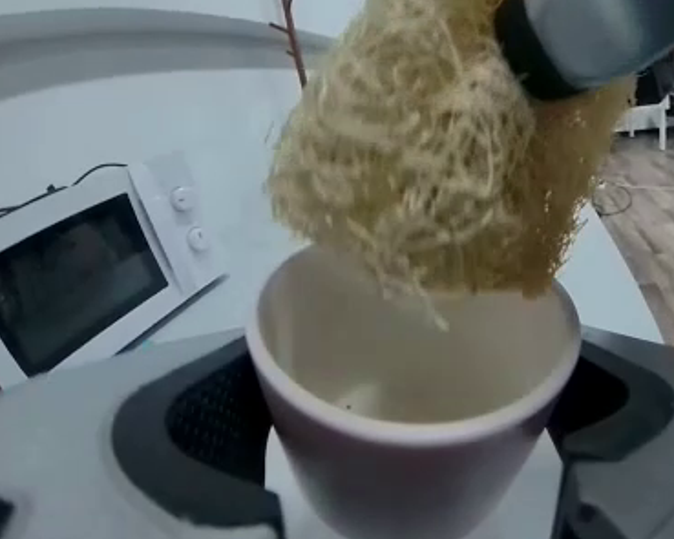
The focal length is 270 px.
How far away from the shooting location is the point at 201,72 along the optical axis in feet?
2.80

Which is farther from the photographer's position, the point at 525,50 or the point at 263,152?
the point at 263,152

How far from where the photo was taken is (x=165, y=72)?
2.478ft

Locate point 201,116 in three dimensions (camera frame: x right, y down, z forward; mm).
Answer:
(-526, -525, 901)

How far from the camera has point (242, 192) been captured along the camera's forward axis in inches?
42.98

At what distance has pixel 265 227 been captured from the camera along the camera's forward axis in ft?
2.52

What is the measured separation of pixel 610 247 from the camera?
0.797 feet

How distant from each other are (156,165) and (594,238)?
664 millimetres

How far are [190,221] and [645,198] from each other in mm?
2596

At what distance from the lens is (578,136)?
0.05m

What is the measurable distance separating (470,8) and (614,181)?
9.103 feet

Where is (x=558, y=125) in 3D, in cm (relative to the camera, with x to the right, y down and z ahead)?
(5.6, -3.5, 4.9)

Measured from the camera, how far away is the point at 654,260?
888mm

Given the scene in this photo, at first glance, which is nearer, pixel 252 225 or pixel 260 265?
pixel 260 265

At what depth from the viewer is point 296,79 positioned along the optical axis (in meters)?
1.23

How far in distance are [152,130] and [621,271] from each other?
117.2cm

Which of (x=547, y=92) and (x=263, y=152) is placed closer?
(x=547, y=92)
